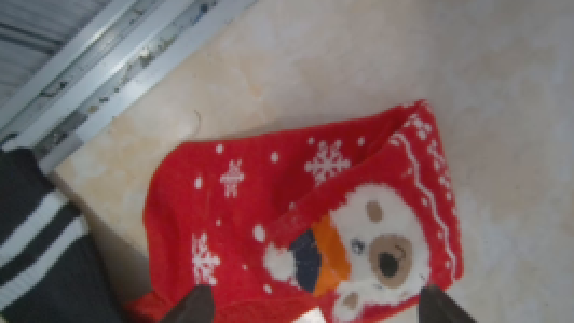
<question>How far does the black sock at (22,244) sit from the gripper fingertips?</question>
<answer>162 mm</answer>
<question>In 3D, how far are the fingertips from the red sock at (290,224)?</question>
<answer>25 mm</answer>
